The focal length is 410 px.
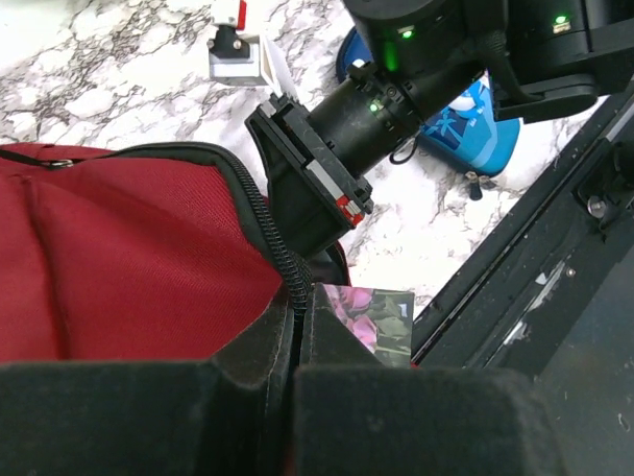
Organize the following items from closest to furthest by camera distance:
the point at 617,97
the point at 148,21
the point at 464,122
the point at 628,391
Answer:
the point at 148,21, the point at 464,122, the point at 628,391, the point at 617,97

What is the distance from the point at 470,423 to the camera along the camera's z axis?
3.1cm

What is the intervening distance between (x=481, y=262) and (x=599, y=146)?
0.843 feet

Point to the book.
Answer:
[387, 319]

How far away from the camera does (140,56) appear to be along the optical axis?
387mm

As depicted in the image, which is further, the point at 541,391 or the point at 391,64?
the point at 541,391

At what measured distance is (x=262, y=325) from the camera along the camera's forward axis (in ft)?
0.33

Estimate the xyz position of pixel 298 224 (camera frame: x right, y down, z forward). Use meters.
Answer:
(-0.013, -0.009, 0.287)

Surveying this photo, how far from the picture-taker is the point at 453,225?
0.46 meters

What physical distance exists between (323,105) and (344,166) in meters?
0.04

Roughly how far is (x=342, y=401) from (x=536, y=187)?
0.56m

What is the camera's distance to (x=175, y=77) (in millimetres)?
394

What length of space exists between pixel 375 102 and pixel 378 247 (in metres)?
0.21

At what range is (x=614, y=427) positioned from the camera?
0.49 m

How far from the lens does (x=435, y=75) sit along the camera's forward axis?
23.9 centimetres

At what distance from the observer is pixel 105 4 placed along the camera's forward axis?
15.11 inches

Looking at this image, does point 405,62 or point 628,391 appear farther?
point 628,391

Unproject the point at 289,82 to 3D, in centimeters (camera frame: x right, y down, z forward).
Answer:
(-2.2, -12.6, 33.2)
